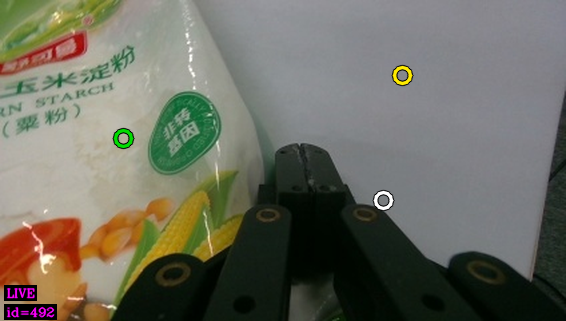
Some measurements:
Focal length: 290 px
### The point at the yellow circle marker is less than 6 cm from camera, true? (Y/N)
N

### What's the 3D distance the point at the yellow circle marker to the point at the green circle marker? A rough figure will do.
Around 13 cm

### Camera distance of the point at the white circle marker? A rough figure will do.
Around 13 cm

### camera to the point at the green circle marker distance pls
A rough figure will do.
Around 13 cm

